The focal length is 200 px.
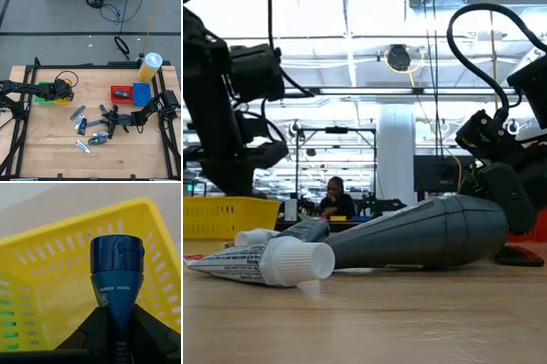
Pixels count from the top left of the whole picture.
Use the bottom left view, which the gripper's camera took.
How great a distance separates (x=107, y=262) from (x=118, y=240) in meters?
0.011

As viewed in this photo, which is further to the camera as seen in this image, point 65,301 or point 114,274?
point 65,301

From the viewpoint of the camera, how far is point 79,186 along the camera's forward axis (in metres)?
0.195

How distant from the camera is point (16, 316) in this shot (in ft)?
0.459

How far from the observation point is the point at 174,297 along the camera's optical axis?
0.114 metres

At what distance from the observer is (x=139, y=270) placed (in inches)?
3.55

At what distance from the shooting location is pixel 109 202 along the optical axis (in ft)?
0.613

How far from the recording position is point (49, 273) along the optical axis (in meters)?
0.164

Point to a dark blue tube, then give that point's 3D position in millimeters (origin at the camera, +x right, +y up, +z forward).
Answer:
(116, 280), at (11, -3, 87)

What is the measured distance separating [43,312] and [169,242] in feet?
0.362

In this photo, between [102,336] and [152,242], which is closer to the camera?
[102,336]

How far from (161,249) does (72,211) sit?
104 millimetres

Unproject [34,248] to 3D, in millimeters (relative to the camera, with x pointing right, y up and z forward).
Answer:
(-37, 17, 134)

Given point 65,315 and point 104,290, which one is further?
point 65,315

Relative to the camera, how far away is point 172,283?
0.113 meters

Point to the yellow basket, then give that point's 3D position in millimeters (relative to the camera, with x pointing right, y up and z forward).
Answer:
[167,246], at (43, 15, 109)

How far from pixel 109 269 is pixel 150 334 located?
0.106 feet

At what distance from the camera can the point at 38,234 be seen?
124mm

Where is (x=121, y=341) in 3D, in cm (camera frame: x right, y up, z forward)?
(1.4, -2.9, 8.4)
